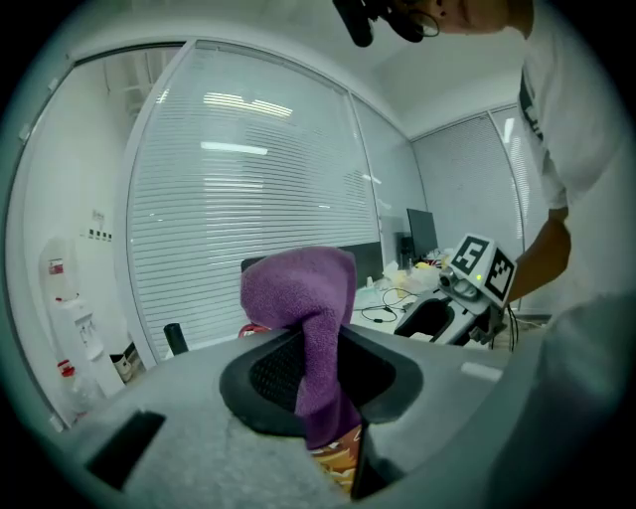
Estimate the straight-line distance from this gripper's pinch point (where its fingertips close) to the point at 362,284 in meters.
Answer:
0.735

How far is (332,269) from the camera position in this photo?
10.4cm

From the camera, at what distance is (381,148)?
44.45 inches

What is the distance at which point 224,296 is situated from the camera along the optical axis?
459 millimetres

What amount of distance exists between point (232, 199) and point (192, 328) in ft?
1.548

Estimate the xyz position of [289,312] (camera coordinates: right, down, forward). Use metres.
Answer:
(-0.018, 0.038, 0.090)

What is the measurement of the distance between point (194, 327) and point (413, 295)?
2.811 feet

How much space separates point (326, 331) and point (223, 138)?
729 millimetres

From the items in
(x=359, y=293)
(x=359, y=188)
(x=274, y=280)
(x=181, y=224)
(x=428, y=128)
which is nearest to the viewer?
(x=274, y=280)

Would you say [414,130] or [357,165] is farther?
[414,130]

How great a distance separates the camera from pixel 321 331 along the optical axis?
8.2cm

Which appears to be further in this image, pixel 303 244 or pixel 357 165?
pixel 357 165

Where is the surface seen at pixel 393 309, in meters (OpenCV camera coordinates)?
(0.283, 0.219, 0.516)

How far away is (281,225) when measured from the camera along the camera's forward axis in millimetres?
586

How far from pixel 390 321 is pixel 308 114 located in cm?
110.5

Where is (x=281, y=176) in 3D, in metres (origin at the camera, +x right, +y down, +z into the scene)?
(-0.156, -0.323, 0.593)

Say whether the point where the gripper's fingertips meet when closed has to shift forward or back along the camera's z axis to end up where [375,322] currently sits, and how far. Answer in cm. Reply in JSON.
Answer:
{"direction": "forward", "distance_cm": 34.4}

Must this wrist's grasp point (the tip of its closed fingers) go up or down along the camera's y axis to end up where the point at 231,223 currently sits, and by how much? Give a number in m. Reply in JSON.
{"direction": "up", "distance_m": 0.155}

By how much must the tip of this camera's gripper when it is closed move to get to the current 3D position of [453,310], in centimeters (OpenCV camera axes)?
(18.1, 2.8, 5.0)

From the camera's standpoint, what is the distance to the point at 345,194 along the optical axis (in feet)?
2.651

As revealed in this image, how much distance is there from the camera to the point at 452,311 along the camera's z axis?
0.161 metres

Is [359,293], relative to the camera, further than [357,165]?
No

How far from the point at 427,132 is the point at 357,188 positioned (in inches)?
71.46

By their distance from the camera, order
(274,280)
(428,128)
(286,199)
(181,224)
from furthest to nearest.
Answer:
1. (428,128)
2. (286,199)
3. (181,224)
4. (274,280)

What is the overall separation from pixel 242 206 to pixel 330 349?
555 mm

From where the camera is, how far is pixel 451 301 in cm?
17.5

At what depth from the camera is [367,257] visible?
0.832 metres
